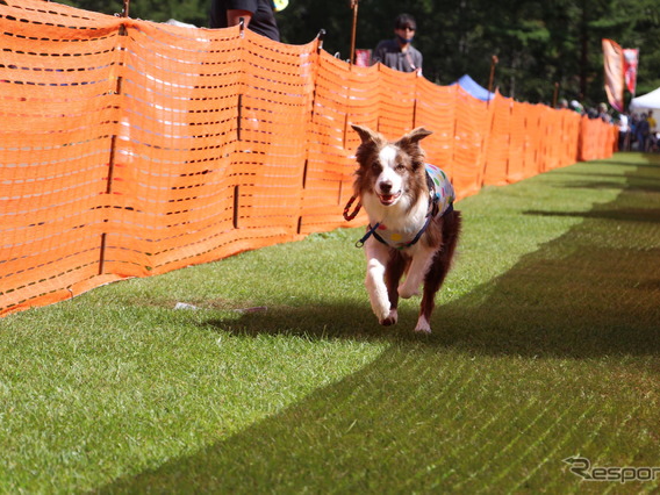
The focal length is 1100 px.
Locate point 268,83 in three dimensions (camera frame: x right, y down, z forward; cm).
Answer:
(-54, -146, 976)

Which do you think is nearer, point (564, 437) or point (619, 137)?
point (564, 437)

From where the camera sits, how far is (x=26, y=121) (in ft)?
20.7

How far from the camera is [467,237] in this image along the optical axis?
11329 millimetres

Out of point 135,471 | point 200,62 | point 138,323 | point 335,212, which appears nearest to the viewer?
point 135,471

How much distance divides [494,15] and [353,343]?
61.9 m

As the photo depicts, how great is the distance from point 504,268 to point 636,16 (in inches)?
2410

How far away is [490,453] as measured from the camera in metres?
3.75

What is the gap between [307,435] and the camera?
390 centimetres

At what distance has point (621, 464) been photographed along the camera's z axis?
12.0 ft

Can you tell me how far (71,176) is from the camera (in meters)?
6.84

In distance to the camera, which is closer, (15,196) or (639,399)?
(639,399)

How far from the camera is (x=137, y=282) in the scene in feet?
24.2

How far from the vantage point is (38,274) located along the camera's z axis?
259 inches

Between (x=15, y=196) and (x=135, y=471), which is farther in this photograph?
(x=15, y=196)

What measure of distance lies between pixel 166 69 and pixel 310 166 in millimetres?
3285

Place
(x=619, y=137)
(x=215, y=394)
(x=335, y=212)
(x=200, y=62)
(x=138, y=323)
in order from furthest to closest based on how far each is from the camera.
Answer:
(x=619, y=137) → (x=335, y=212) → (x=200, y=62) → (x=138, y=323) → (x=215, y=394)

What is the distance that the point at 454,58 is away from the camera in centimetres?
6468

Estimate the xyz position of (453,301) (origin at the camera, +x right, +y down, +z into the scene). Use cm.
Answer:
(81, 36, 723)

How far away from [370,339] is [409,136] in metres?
1.15

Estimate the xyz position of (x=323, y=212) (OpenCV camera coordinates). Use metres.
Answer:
(-0.07, -0.37, 11.56)

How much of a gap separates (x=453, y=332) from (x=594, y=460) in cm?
237

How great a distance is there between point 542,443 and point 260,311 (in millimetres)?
2900
